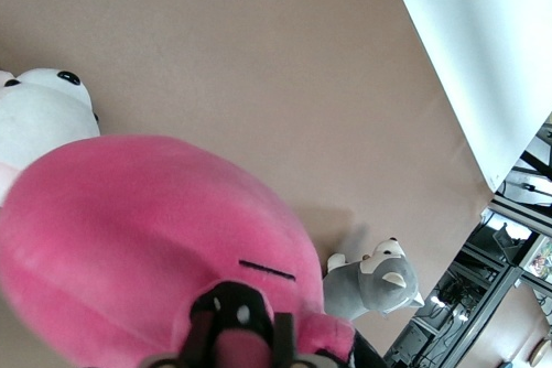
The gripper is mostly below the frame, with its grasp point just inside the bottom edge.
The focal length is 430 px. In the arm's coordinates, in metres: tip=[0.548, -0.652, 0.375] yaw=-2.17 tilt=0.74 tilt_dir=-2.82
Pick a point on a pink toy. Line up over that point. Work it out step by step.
Pink toy: at (119, 228)
Where the gripper would land: (41, 114)
Error right in the image ≈ -0.022 m (measured in the arm's xy plane; from this camera angle, the point appears right of the landing spot)
Error up in the image ≈ 0.038 m (measured in the arm's xy plane; from this camera angle, the point appears below the landing spot)
Image right, in the arm's axes = (cos(yaw), sin(yaw)) = (cos(-2.17), sin(-2.17)) = (-0.564, -0.826)
Image up, in the arm's axes = (-sin(yaw), cos(yaw)) = (0.826, -0.564)
Move = error right × image right + error up × image up = -0.022 × (-0.564, -0.826) + 0.038 × (0.826, -0.564) = (0.044, -0.003) m
New position = tip + move = (0.548, -0.652) + (0.044, -0.003) = (0.592, -0.655) m
Length of the move = √(0.044² + (-0.003)²) = 0.044 m
Lined up already (within 0.02 m)? 0.044 ≥ 0.02, so no
